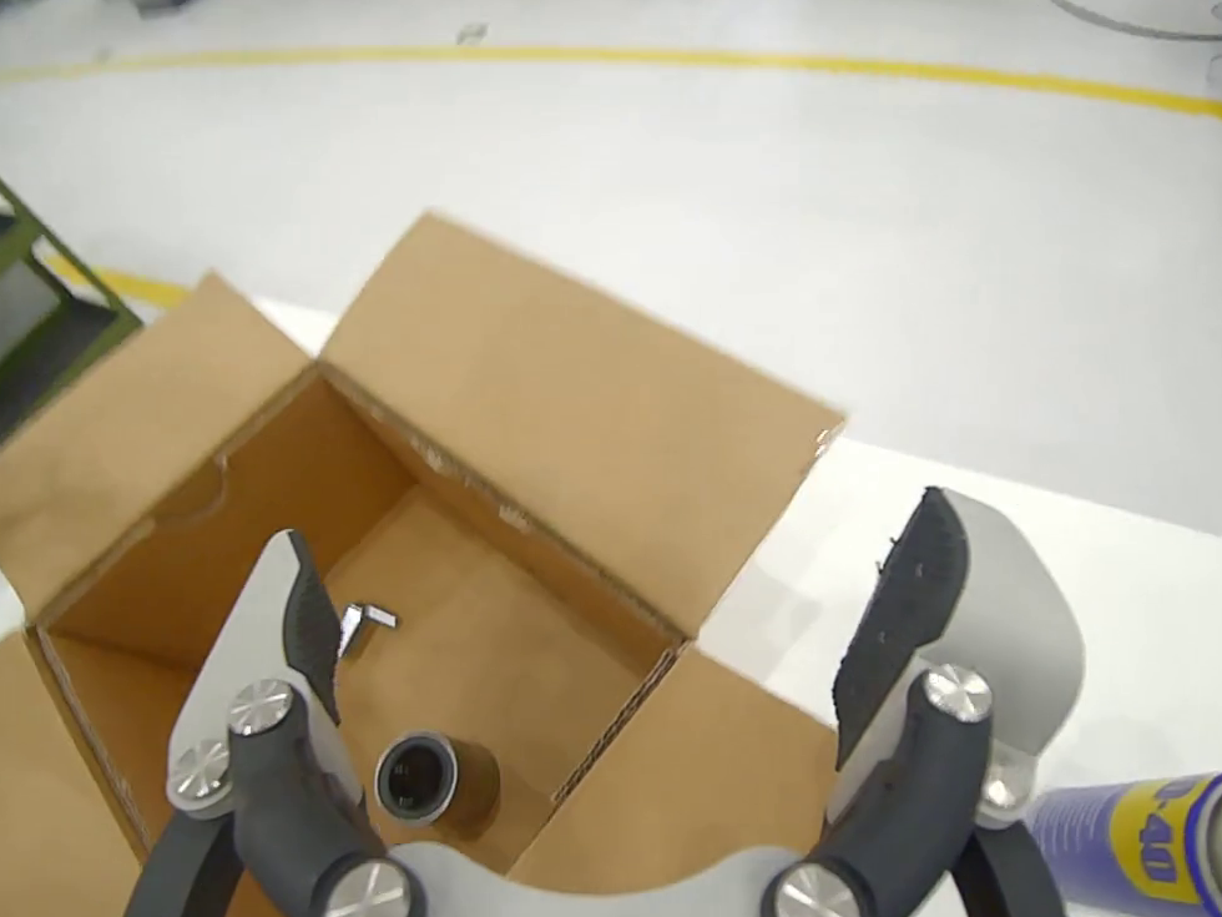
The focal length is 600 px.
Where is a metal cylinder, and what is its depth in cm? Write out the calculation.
Pixel: (432, 777)
Edges: (377, 768), (499, 797)
Size in pixels = √((499 − 377)² + (797 − 768)²) = 125 px
Real size ≈ 7.8 cm
Distance = focal length × real size ÷ size in pixels = 600 × 7.8 ÷ 125 = 37.4 cm
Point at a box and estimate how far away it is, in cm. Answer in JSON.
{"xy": [504, 457], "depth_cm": 30.6}
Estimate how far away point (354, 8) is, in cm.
276.9
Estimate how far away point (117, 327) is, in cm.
148.0
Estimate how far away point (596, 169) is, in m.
1.791
